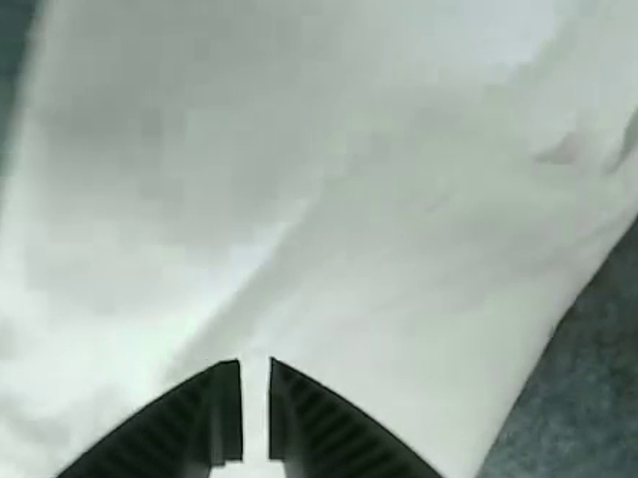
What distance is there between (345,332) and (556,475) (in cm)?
7.6

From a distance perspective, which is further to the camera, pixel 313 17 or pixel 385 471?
pixel 313 17

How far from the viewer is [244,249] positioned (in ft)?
0.55

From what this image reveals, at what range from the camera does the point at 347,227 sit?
164 mm

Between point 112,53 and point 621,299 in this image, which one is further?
point 621,299

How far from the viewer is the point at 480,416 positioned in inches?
7.21

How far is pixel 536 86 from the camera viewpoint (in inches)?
6.06

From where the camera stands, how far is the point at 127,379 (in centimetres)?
17.9

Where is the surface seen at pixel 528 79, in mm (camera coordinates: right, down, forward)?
(47, -36, 153)

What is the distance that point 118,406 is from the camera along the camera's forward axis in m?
0.18

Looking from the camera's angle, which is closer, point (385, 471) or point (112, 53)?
point (385, 471)

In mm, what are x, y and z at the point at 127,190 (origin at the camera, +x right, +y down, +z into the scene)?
(-48, -12, 161)

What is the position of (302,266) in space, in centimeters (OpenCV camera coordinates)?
(-0.4, 0.7, 16.8)

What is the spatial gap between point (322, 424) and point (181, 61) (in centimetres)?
8.9

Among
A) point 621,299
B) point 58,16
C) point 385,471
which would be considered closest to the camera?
point 385,471

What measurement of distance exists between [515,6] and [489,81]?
0.02 m

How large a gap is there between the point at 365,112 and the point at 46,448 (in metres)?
0.13

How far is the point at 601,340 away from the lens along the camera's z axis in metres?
0.18

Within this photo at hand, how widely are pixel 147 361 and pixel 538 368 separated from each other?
0.11 meters

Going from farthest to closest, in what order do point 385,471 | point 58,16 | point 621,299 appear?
point 621,299 > point 58,16 > point 385,471

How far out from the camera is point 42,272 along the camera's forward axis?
168mm

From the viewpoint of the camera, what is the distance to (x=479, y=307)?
6.79 inches

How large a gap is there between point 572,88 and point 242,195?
80 mm
